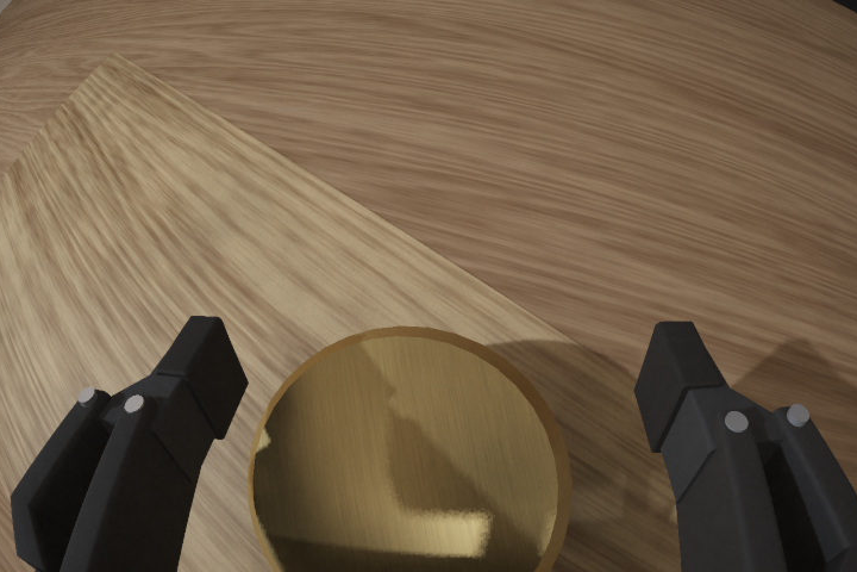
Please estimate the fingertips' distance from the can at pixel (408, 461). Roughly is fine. Distance from the claw tips to the can at pixel (408, 461) is estimated at 1 inch.
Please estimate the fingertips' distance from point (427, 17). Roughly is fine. Distance from the claw tips to point (427, 17) is estimated at 8 inches.
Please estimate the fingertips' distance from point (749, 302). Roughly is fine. Distance from the claw tips to point (749, 302) is estimated at 5 inches.
